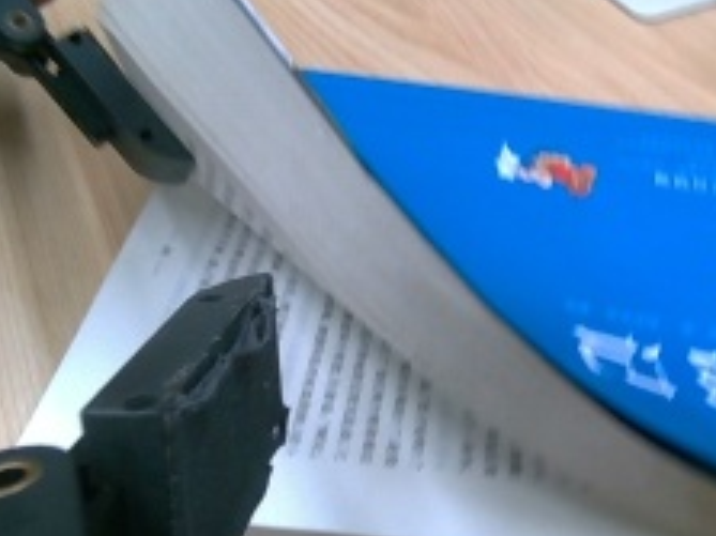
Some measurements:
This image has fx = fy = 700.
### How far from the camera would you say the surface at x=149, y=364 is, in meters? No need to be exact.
0.08 meters

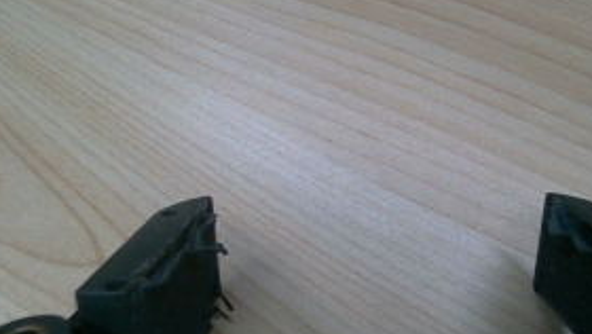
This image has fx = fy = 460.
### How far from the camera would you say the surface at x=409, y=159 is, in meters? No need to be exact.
0.12 meters

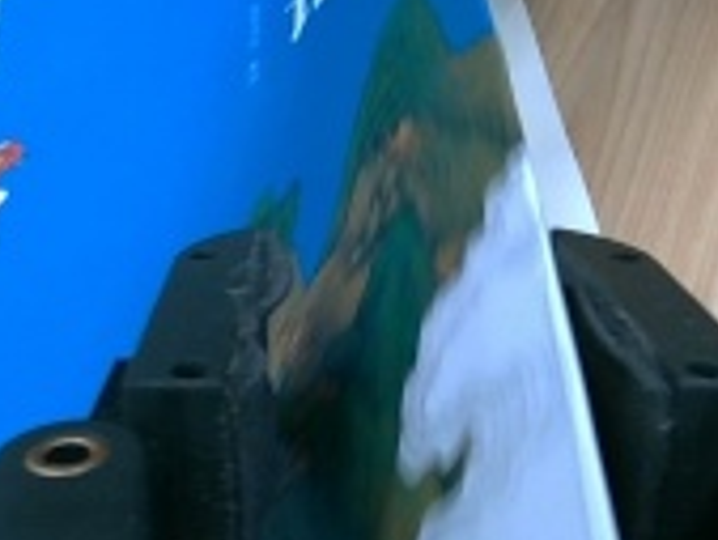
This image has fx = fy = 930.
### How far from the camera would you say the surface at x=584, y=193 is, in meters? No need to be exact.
0.20 meters

